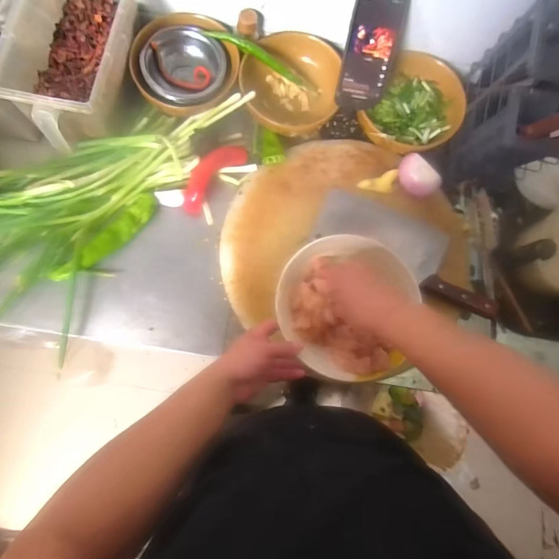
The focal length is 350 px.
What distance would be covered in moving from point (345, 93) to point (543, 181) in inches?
14.35

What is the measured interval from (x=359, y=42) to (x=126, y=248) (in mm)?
512

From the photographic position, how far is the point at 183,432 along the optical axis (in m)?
0.377

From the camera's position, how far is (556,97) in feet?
1.914

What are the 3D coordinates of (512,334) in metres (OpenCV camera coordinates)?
(0.407, 0.098, 0.662)

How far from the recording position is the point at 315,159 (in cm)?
63.1

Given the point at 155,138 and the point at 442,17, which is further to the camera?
the point at 442,17

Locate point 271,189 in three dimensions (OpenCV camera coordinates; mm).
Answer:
(-19, -159, 615)

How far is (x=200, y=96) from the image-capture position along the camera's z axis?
1.996ft

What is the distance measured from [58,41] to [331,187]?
53.4cm

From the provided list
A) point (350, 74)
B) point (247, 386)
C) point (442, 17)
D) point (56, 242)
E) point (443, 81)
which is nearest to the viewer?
point (247, 386)

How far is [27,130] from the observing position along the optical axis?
56.1cm

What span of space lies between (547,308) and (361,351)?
367 mm

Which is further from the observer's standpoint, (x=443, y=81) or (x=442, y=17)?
(x=442, y=17)

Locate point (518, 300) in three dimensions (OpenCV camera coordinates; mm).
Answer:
(402, 37, 639)

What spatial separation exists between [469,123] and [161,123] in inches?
21.85

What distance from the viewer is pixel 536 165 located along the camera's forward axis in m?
0.628

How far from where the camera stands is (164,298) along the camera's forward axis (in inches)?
23.24

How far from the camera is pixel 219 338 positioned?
1.919ft

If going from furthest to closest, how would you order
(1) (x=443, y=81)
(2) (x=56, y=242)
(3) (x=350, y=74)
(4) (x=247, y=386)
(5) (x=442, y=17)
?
(5) (x=442, y=17), (1) (x=443, y=81), (3) (x=350, y=74), (2) (x=56, y=242), (4) (x=247, y=386)

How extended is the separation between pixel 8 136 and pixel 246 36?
463 mm

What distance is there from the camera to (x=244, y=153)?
63.4 cm

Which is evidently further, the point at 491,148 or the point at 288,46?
the point at 288,46
